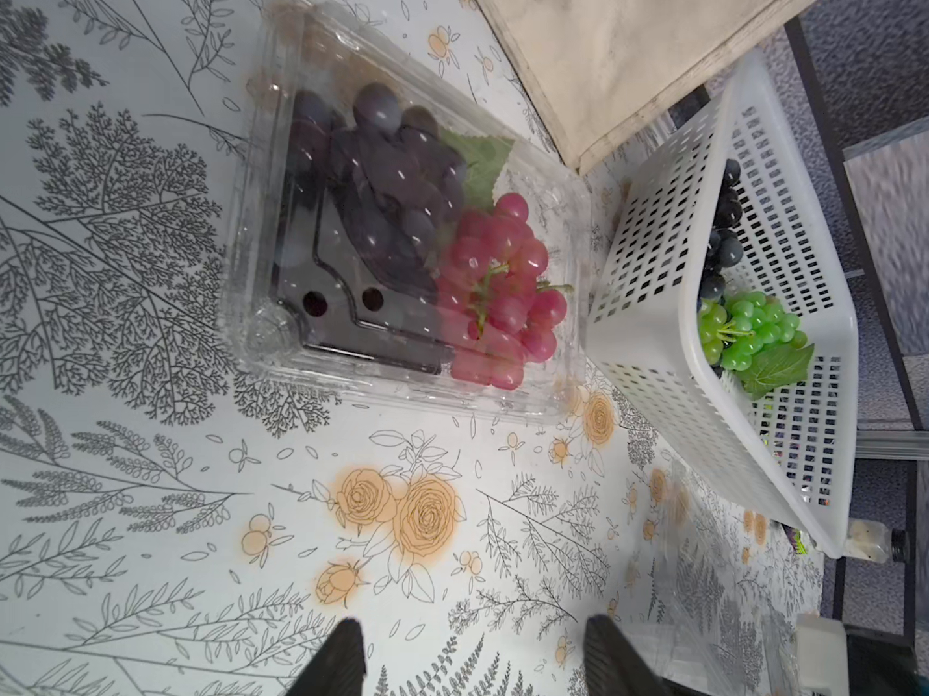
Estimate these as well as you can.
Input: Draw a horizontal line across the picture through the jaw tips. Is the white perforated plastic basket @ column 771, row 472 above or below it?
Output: Above.
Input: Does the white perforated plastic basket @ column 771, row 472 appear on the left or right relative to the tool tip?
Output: right
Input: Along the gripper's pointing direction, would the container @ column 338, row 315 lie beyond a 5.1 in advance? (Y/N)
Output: N.
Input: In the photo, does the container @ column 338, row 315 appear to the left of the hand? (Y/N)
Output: Y.
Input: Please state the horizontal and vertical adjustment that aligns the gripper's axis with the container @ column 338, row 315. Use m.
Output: 0.047 left, 0.038 up
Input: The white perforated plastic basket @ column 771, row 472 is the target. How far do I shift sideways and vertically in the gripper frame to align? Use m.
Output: 0.205 right, 0.094 down
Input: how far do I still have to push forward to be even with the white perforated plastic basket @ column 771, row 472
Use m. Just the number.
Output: 0.178
